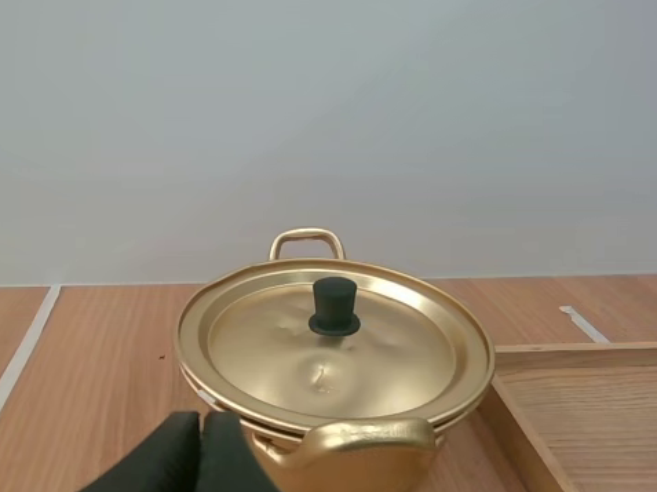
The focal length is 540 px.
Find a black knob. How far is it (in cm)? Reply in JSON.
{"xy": [332, 320], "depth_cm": 28.9}
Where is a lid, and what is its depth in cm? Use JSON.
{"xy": [305, 343], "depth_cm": 28.4}
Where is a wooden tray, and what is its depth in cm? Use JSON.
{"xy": [590, 421], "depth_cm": 33.1}
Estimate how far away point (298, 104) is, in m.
0.430
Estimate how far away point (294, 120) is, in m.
0.436
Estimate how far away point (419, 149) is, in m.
0.455
